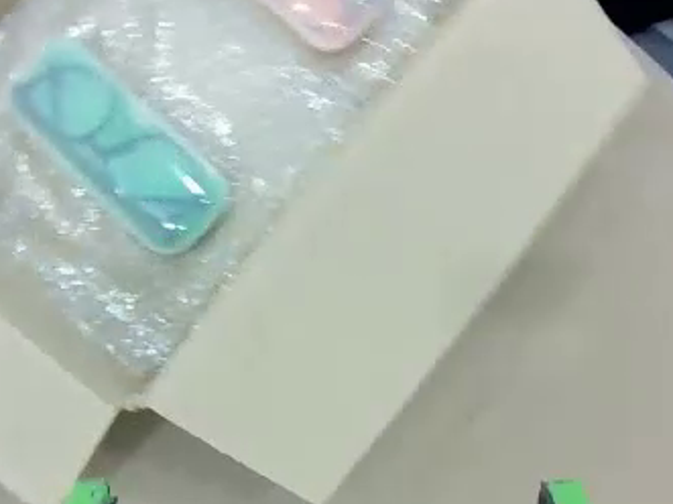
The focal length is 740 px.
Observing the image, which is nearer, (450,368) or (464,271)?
(464,271)

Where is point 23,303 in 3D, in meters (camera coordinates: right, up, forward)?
(-0.173, -0.026, 0.381)

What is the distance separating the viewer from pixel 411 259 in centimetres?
39.9

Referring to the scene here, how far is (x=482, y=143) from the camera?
0.401 m

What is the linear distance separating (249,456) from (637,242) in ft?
0.968

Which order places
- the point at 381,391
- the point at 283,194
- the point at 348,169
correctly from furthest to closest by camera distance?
the point at 283,194
the point at 381,391
the point at 348,169

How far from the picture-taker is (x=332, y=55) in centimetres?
45.7

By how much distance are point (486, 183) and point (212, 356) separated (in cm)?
17.9

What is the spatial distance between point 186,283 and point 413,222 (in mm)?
146

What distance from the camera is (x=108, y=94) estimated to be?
434mm

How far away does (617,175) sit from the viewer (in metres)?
0.479

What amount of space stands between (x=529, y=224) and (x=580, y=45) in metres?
0.114

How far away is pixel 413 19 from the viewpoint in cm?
45.9

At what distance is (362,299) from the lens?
392mm

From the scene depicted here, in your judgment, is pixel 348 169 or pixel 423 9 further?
pixel 423 9

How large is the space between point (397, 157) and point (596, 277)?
18.1 centimetres

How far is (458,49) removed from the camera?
38.3 centimetres

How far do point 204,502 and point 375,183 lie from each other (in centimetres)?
23.2

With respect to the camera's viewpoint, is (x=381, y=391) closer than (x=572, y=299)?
Yes

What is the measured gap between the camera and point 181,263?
0.444 m

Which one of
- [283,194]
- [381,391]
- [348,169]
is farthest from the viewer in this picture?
[283,194]

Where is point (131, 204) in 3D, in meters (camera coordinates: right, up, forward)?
(-0.122, 0.030, 0.426)

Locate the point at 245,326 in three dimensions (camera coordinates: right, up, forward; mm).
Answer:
(-46, -37, 368)
